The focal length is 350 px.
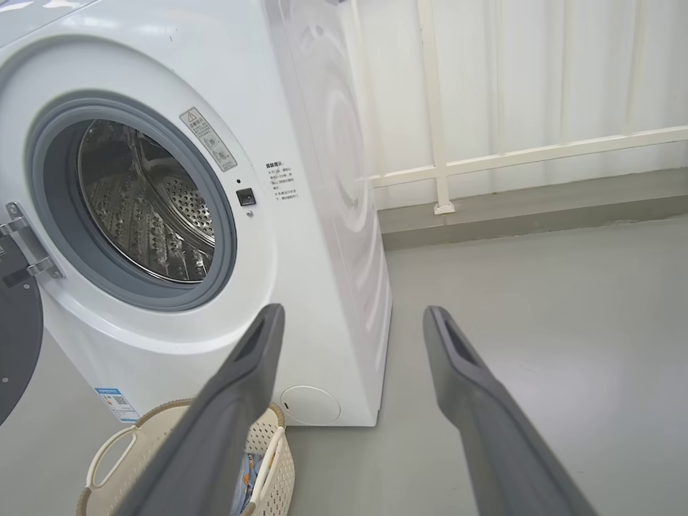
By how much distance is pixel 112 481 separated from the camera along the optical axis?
20.81 inches

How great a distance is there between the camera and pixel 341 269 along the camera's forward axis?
502 mm

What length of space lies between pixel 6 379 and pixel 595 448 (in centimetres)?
88.8

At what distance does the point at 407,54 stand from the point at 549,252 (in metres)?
0.725

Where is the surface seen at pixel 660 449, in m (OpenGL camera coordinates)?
(0.447, -0.271, -0.483)

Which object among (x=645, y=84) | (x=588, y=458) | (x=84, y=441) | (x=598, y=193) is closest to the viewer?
(x=588, y=458)

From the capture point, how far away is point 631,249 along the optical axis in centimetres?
93.8

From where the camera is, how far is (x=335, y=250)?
480mm

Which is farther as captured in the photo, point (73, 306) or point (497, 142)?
point (497, 142)

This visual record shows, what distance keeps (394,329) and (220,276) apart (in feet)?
1.566

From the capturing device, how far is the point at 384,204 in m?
1.338

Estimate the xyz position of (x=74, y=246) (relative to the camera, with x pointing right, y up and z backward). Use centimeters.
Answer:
(-43.3, 1.9, -55.7)

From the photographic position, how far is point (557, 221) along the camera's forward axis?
1.097m

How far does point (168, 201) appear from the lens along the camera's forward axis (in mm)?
717

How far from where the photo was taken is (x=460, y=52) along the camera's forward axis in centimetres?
104.2

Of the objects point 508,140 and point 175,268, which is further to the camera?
point 508,140

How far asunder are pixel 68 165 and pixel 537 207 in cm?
120.7

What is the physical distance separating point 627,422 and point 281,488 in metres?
0.531

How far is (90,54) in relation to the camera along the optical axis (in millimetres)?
398

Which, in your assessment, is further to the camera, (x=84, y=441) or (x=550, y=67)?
(x=550, y=67)

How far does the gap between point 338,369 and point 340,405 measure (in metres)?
0.084

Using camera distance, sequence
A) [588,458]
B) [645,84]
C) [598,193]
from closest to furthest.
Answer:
[588,458] < [645,84] < [598,193]

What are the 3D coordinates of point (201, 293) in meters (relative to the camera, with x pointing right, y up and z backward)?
(-0.226, -0.057, -0.558)
